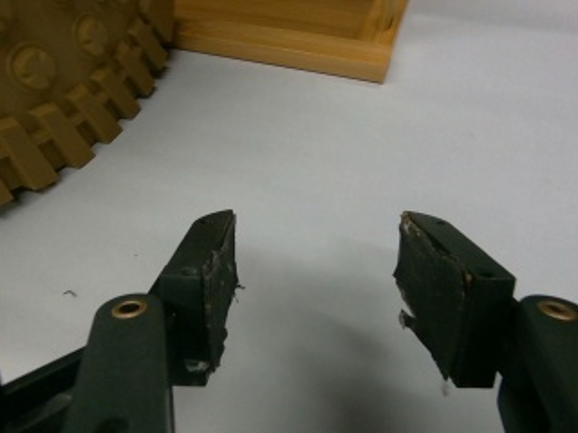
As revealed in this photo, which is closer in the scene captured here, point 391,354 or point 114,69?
point 391,354

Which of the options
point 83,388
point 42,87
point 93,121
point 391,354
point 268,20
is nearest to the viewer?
point 83,388

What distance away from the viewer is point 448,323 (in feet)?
0.25

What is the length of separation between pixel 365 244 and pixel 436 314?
0.06 metres

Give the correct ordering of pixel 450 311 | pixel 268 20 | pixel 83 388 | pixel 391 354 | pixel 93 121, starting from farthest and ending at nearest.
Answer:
1. pixel 268 20
2. pixel 93 121
3. pixel 391 354
4. pixel 450 311
5. pixel 83 388

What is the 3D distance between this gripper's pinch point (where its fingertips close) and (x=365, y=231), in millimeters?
39

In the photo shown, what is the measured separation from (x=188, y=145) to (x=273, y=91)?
0.05 metres

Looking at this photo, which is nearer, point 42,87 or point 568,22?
point 42,87

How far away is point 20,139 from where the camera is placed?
14.2cm

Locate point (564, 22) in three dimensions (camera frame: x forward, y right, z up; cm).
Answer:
(23.5, 16.4, 11.6)

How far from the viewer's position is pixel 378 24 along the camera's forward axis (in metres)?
0.21

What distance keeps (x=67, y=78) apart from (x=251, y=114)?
7.8 cm

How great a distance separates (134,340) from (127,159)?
12.8 cm

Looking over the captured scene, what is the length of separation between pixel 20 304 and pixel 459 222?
0.16m

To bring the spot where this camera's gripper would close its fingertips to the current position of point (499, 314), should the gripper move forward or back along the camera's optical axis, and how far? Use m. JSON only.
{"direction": "back", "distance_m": 0.042}

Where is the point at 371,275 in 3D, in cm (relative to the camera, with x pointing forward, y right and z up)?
(13.4, 2.8, -2.0)

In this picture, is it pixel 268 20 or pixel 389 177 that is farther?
pixel 268 20

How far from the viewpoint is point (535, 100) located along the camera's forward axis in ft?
0.63

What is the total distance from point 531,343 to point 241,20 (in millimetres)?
220

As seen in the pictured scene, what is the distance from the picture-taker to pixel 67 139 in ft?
0.52

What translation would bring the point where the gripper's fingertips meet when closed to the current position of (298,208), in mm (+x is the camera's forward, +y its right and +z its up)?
(40, -3, 10)

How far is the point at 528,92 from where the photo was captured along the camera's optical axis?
0.19 metres

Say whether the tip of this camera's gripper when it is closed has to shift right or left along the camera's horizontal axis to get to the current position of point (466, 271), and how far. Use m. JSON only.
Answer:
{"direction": "right", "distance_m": 0.025}

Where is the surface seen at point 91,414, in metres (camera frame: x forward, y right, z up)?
(0.047, -0.024, -0.024)

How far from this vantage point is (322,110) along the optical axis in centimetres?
18.8

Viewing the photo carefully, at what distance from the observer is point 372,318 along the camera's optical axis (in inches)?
4.91

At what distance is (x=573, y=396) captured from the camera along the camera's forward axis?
0.165ft
